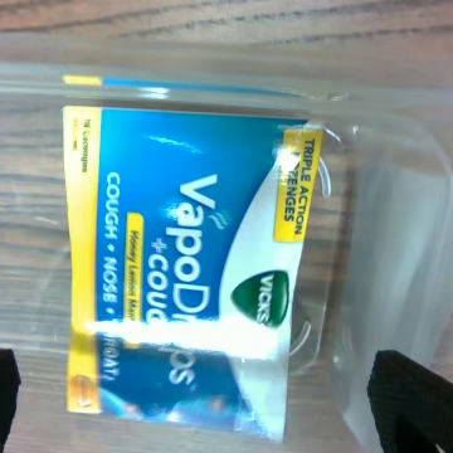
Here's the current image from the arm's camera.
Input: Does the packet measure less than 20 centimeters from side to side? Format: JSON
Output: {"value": true}
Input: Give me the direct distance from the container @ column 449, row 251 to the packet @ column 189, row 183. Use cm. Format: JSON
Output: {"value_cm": 11.2}
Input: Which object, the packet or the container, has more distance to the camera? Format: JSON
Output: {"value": "container"}
